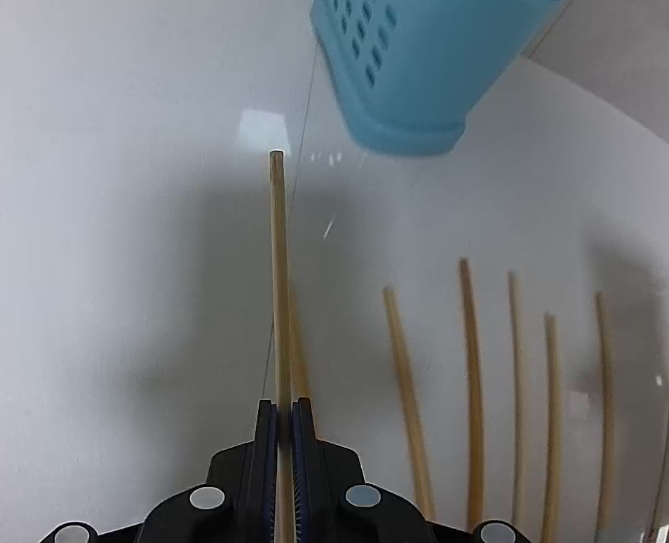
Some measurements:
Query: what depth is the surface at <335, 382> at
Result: 19.5 cm
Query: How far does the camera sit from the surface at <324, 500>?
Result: 7.4 cm
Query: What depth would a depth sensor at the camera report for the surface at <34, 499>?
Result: 13.7 cm
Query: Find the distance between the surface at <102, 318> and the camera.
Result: 17.7 cm
